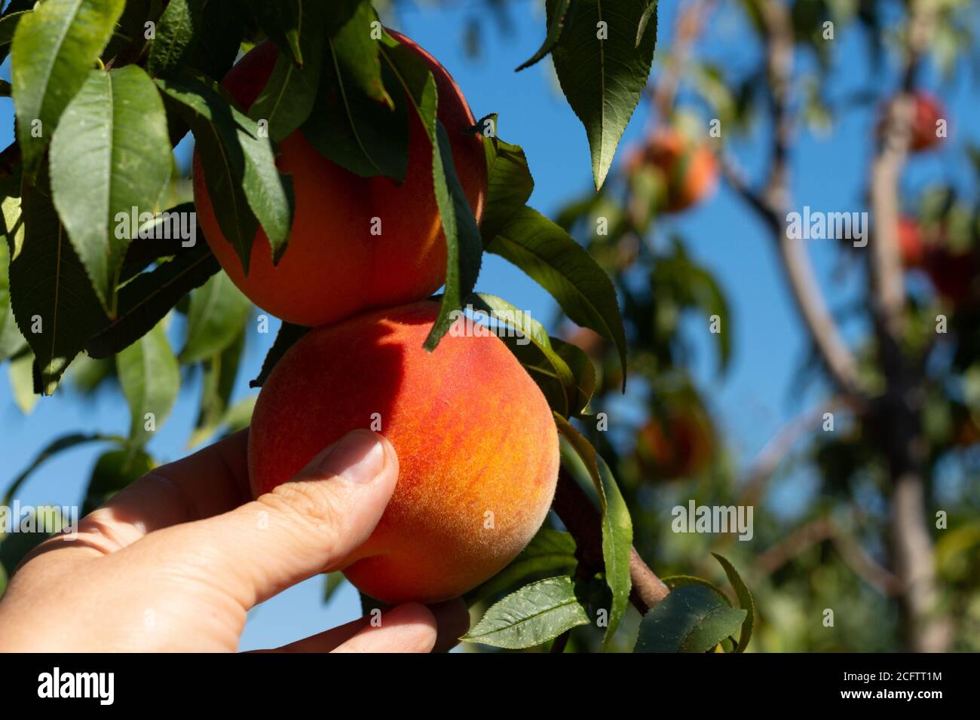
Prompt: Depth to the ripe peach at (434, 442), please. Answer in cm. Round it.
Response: ~39 centimetres

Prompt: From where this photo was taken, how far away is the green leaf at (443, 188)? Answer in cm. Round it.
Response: ~34 centimetres

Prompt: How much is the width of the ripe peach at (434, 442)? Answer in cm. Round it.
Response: ~8 centimetres

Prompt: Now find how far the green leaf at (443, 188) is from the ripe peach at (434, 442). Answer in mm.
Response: ~74 millimetres

